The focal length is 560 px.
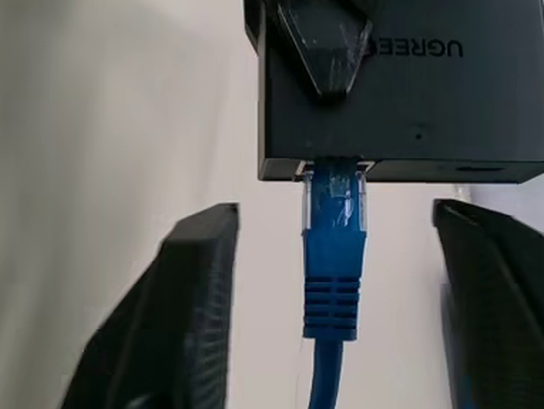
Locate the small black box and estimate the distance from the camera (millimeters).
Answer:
(403, 70), 113 millimeters

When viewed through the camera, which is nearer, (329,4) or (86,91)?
(329,4)

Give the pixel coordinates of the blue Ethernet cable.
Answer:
(329, 254)

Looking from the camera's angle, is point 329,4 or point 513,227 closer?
point 513,227

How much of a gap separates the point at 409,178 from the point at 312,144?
0.088 feet

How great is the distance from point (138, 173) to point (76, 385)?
0.209 m

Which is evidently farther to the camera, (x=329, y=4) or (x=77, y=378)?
(x=329, y=4)

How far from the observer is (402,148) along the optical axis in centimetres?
11.0

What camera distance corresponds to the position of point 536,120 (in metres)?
0.115

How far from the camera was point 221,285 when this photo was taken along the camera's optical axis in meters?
0.080

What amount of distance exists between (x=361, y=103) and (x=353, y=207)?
20mm

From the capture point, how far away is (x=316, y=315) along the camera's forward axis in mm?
113

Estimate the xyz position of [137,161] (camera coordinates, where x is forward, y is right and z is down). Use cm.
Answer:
(27.1, -6.4, -2.1)

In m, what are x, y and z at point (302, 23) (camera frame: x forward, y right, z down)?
(0.110, 0.006, -0.036)

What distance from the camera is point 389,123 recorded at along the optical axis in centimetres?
11.0

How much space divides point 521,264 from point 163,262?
0.046 metres

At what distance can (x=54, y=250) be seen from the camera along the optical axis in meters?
0.221

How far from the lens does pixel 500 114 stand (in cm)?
11.4

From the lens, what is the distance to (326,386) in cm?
12.1
